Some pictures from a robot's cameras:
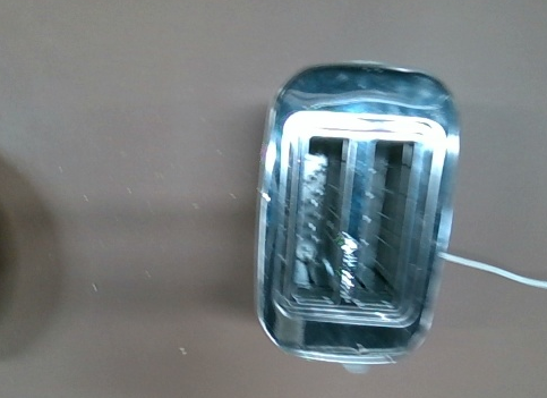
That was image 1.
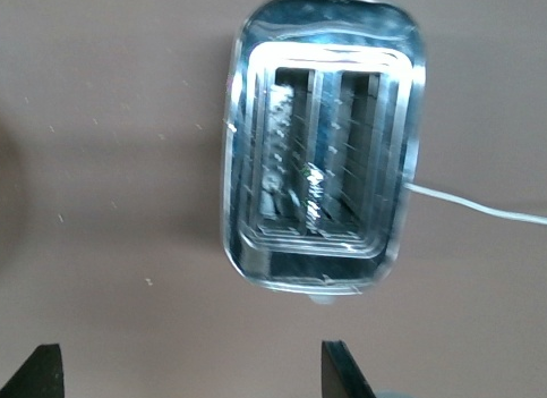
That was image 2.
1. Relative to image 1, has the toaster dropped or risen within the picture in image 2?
Risen.
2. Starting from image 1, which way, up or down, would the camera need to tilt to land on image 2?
Down.
